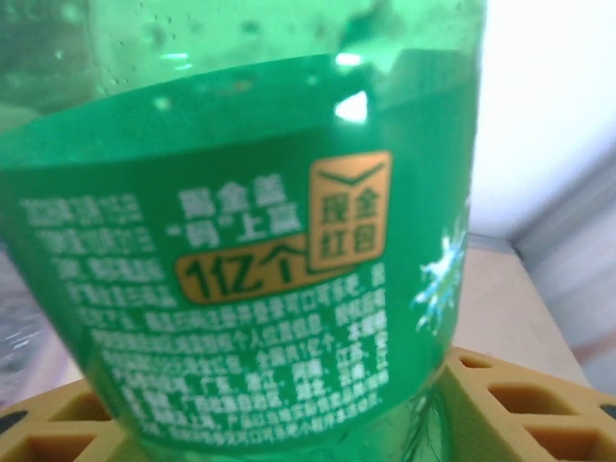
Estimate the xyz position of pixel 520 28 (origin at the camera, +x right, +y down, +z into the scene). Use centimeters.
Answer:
(32.8, -30.4, 56.3)

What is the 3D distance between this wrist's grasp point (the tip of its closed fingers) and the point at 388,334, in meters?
0.04

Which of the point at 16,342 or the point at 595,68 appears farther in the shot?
the point at 595,68

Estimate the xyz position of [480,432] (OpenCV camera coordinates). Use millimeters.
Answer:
(31, 36, 66)

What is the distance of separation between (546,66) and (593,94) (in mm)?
133

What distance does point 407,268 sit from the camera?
55mm

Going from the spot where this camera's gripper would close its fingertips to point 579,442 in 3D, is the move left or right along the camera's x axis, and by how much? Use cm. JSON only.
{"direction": "right", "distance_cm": 4.2}

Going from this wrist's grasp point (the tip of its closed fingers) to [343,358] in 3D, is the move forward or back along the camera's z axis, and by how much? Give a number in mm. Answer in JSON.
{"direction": "back", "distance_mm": 40}

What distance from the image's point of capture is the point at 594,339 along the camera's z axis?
0.77 m

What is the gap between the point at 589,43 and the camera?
0.59 m

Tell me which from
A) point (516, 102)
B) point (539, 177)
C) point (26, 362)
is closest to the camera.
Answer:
point (26, 362)

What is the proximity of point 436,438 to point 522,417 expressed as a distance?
21 millimetres

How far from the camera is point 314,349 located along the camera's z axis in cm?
5.2

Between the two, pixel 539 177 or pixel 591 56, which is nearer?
pixel 591 56

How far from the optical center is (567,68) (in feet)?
2.04

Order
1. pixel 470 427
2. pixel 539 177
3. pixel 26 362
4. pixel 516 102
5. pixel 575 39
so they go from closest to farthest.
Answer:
pixel 470 427, pixel 26 362, pixel 575 39, pixel 516 102, pixel 539 177

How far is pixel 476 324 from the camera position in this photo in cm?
69.5

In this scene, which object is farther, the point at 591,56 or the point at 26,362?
the point at 591,56

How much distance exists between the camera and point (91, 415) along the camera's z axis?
2.83 inches

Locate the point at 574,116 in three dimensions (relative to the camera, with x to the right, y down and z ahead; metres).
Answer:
(0.511, -0.211, 0.702)

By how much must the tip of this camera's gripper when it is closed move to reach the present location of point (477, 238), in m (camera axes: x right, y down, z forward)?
(0.420, -0.011, 0.811)

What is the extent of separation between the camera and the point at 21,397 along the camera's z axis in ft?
1.28

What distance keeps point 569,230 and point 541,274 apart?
123mm

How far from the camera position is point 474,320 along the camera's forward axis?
700 mm

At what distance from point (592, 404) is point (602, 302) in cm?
90.7

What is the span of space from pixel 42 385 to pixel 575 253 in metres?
0.99

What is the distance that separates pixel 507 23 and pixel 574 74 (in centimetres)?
17.9
